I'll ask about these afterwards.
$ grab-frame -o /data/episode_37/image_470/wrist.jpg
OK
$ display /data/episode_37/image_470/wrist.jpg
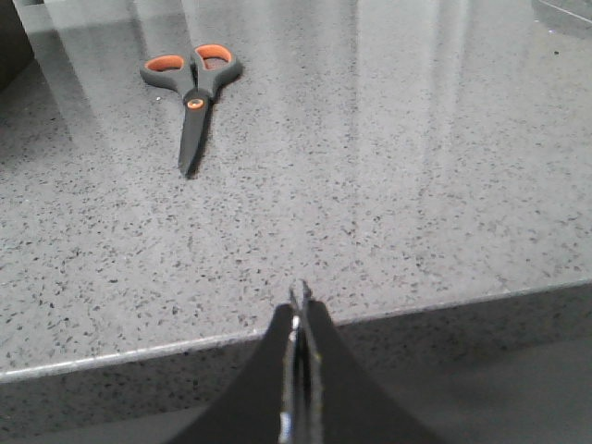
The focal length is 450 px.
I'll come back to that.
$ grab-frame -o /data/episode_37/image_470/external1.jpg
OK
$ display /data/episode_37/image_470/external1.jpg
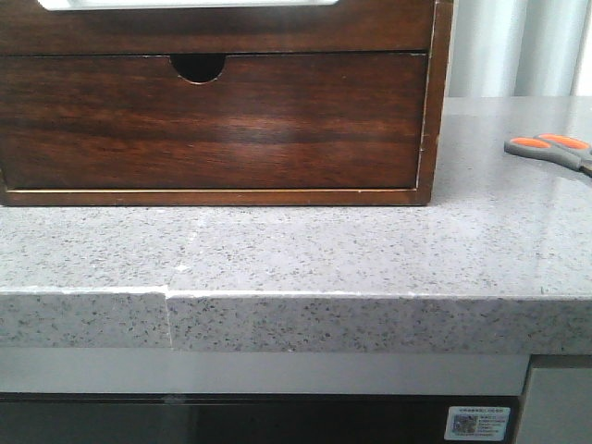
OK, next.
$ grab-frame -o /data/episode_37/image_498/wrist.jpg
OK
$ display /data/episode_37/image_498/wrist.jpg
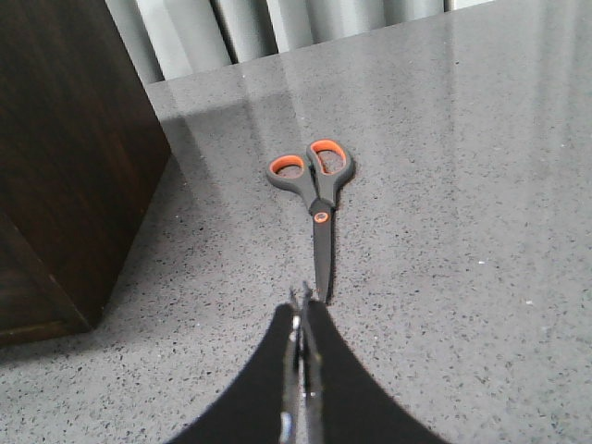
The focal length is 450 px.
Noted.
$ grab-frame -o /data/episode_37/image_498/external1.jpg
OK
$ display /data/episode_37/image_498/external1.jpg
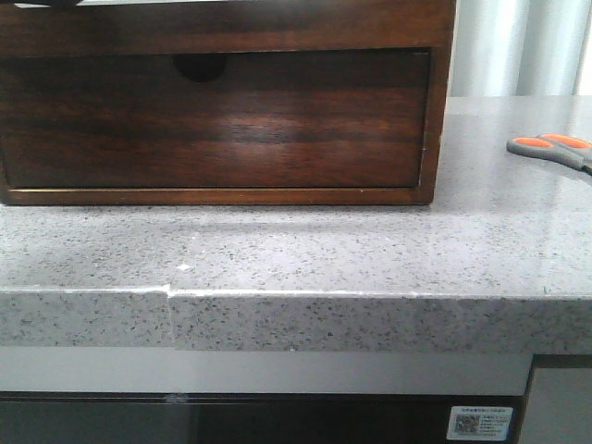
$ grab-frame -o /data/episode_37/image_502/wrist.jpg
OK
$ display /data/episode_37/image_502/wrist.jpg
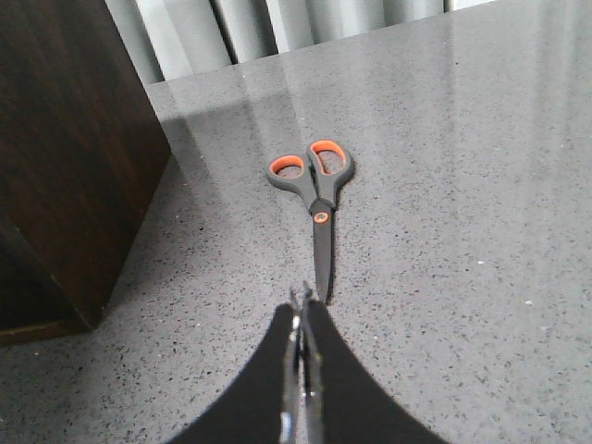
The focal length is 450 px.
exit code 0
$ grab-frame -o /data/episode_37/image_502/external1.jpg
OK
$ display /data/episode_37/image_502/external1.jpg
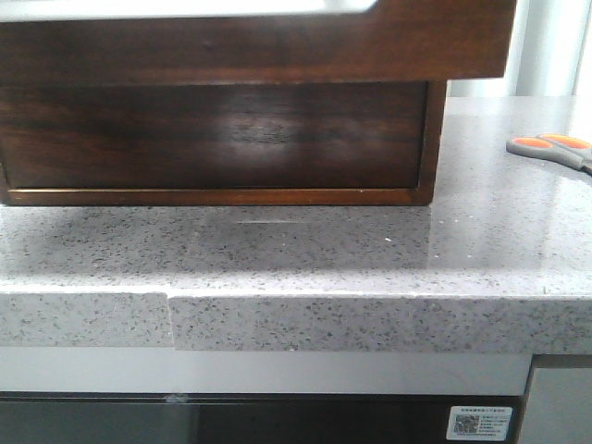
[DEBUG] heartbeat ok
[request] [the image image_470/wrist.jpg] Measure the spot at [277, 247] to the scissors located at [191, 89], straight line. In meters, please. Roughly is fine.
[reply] 0.18 m
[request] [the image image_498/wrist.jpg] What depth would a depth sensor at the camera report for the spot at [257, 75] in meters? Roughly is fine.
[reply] 0.65 m
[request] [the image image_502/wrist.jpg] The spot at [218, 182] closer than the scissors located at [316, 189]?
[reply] No
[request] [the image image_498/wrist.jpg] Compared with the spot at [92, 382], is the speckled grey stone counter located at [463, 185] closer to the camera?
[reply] No
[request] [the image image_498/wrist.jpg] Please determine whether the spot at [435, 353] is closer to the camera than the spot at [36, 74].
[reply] Yes
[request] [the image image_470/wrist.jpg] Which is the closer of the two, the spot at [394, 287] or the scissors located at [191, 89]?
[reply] The spot at [394, 287]
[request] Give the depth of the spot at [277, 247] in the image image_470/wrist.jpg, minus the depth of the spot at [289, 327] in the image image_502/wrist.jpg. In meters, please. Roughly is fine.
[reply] 0.11 m
